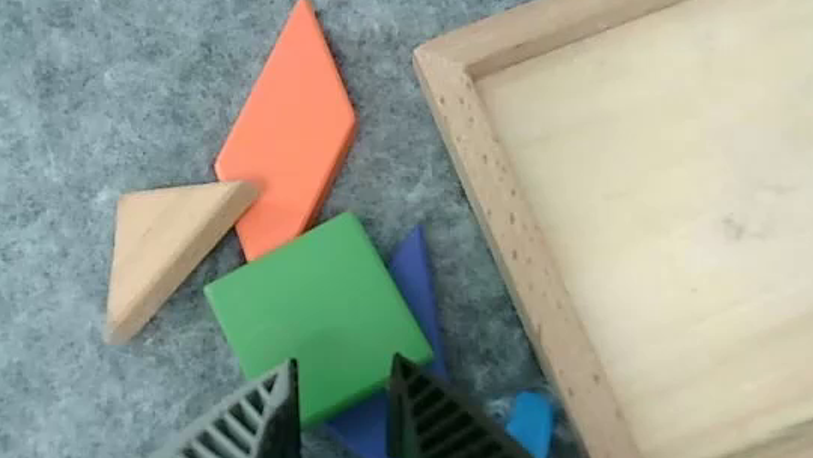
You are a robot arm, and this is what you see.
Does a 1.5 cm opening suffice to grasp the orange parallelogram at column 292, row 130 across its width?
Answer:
no
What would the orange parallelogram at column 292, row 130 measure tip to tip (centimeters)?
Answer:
5.0 cm
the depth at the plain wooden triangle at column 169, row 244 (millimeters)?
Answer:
153 mm
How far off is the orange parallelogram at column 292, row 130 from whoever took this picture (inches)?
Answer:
6.2 in
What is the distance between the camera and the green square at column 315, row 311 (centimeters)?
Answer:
13.7 cm
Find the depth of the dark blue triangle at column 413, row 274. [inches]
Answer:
5.8 in
